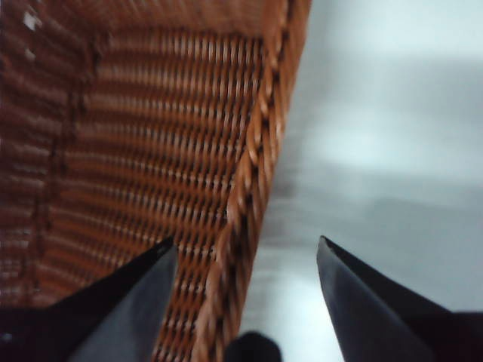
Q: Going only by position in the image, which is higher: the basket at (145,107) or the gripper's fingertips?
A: the basket at (145,107)
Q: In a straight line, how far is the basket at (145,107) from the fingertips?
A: 5.8 in
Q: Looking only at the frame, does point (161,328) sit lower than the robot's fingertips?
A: yes
